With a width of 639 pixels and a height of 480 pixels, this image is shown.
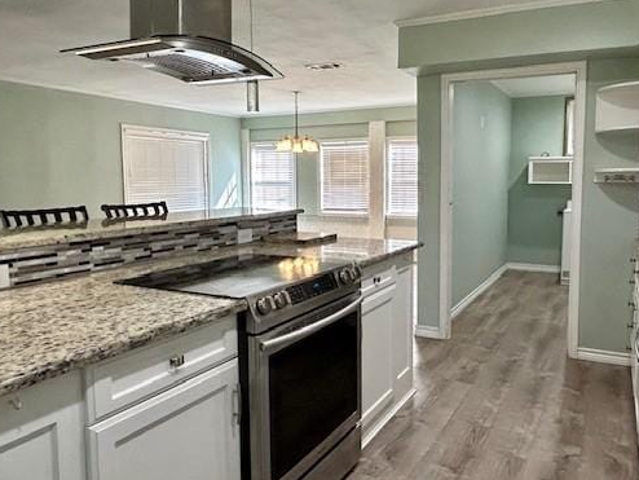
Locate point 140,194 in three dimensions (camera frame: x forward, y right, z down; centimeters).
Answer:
(750, -250, -64)

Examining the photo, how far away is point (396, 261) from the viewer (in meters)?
2.88

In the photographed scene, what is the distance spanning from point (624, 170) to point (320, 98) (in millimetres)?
4721

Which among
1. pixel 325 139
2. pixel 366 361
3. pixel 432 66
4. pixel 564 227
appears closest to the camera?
pixel 366 361

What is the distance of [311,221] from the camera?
29.4 ft

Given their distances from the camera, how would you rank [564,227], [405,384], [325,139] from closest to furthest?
1. [405,384]
2. [564,227]
3. [325,139]

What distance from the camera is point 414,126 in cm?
780

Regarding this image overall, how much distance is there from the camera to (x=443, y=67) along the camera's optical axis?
3.72 meters

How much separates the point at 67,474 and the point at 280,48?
12.6 feet

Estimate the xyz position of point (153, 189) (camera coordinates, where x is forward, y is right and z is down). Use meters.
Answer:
(7.70, -2.39, -0.73)

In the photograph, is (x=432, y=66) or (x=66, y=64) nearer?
(x=432, y=66)

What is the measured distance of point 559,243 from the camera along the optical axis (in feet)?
22.1

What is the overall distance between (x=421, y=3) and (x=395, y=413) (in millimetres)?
2508

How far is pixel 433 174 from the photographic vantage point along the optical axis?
4.12 m

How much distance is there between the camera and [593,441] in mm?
2590

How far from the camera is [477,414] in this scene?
2.93 meters

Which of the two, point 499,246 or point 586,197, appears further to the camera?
point 499,246

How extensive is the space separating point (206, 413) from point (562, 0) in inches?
123

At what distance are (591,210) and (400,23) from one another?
1.90m

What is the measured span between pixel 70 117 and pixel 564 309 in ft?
19.8

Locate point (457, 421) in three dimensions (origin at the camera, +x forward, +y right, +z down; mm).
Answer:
(2876, 765, 1001)

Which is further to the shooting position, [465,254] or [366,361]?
[465,254]

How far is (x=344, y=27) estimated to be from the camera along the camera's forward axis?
381cm
